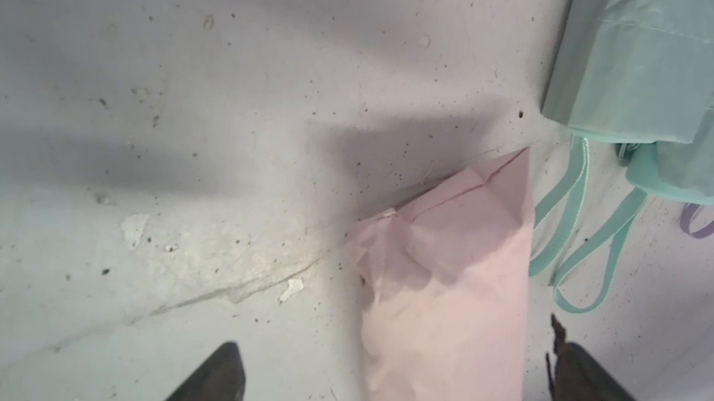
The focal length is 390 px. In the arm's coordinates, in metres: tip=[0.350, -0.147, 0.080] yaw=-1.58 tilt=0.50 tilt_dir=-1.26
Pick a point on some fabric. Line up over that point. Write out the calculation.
Fabric: pixel (440, 254)
Spot straight below the gripper: (368, 302)
Gap right in the image ≈ 0.023 m
Gap up in the image ≈ 0.009 m
Image right, in the arm's axes = (cos(yaw), sin(yaw)) = (cos(-1.58), sin(-1.58)) = (-0.009, -1.000)
Image up, in the arm's axes = (-sin(yaw), cos(yaw)) = (1.000, -0.009)
Move = gap right · image right + gap up · image up = 0.023 · (-0.009, -1.000) + 0.009 · (1.000, -0.009) = (0.009, -0.023) m
Target = tip + move = (0.350, -0.147) + (0.009, -0.023) = (0.359, -0.170) m
Length of the move = √(0.009² + (-0.023)²) = 0.025 m
Lined up before the move (within 0.02 m)? 0.025 ≥ 0.02, so no
